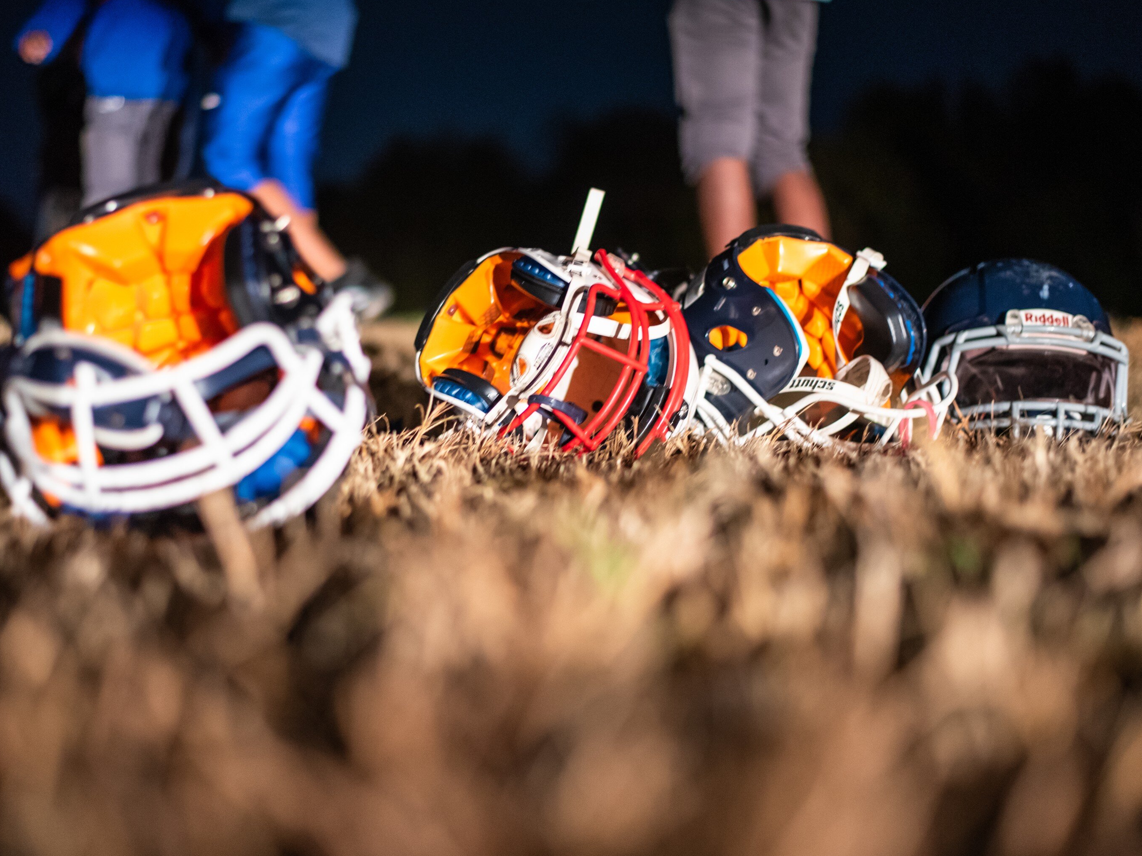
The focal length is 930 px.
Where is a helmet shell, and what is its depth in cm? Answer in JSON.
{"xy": [1007, 295], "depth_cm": 110.1}
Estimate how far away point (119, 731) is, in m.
0.442
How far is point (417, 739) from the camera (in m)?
0.434
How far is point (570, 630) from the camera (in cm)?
47.9
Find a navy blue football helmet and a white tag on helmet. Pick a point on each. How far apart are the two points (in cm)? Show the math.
Navy blue football helmet: at (807, 344), depth ≈ 101.0 cm
White tag on helmet: at (1049, 321), depth ≈ 106.1 cm
Difference in the image plane ≈ 29.3 cm
Depth difference = 106.1 - 101.0 = 5.1 cm
Total distance = sqrt(difference in the image plane^2 + depth difference^2) = sqrt(29.3^2 + 5.1^2) = 29.7 cm
